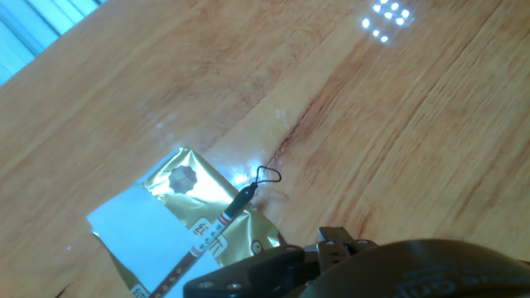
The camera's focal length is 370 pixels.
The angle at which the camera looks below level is 79 degrees.
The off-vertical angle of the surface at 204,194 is 87 degrees.
